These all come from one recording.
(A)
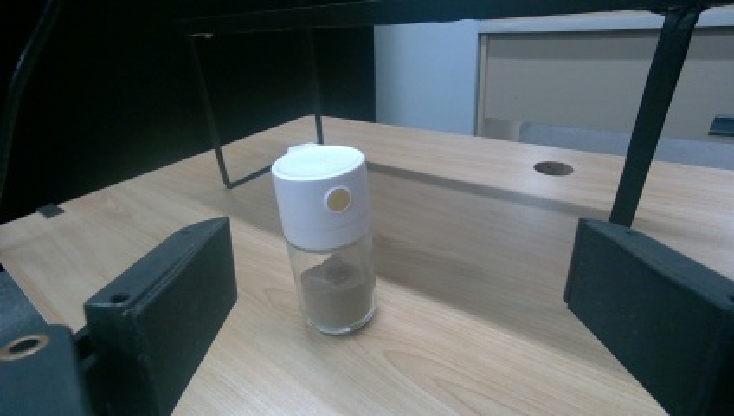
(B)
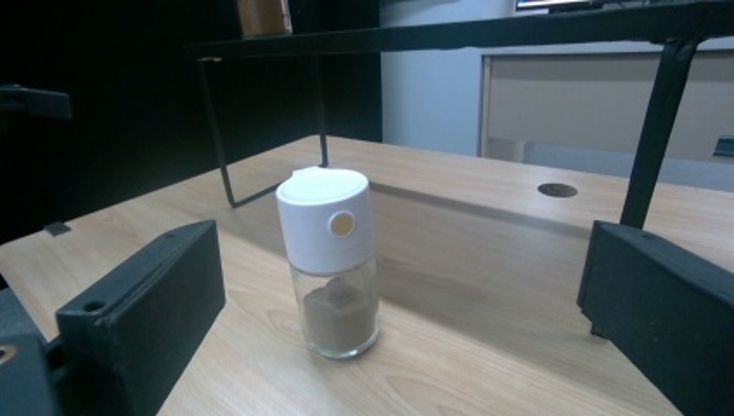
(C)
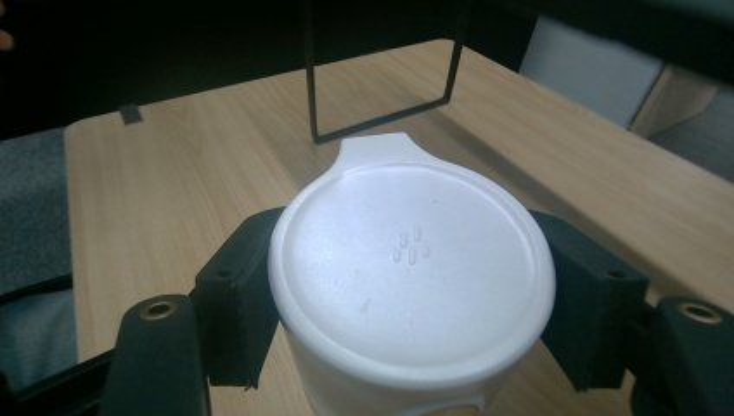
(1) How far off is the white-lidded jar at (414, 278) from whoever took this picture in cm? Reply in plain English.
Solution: It's 8.0 cm away.
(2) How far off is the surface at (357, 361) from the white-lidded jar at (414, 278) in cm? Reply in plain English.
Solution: 2.2 cm or so.
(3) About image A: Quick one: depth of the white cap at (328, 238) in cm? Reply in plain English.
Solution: Looks like 30.5 cm.
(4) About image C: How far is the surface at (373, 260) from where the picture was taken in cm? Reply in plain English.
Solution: It's about 8.3 cm away.
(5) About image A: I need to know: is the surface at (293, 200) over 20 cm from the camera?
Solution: Yes
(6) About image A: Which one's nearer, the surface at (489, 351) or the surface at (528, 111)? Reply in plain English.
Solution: The closer one is the surface at (489, 351).
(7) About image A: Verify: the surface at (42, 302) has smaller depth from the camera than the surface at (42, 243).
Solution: Yes
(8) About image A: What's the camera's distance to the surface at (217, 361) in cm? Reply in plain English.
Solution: About 34.2 cm.
